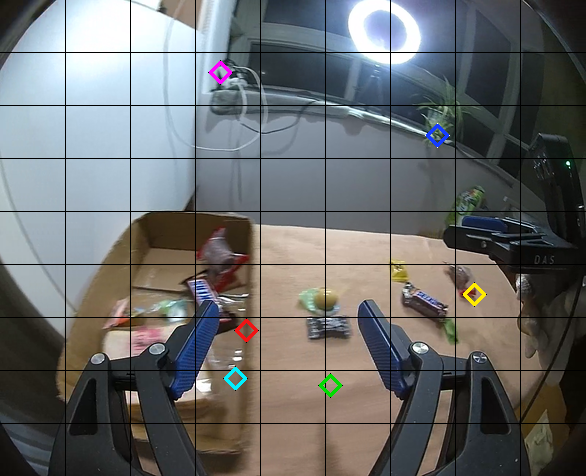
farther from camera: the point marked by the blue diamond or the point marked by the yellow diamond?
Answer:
the point marked by the blue diamond
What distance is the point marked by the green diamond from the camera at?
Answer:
around 0.191 m
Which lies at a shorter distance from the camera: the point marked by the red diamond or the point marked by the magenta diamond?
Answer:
the point marked by the red diamond
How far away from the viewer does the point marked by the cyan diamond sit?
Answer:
around 0.184 m
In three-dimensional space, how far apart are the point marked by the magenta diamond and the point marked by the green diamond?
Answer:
around 0.929 m
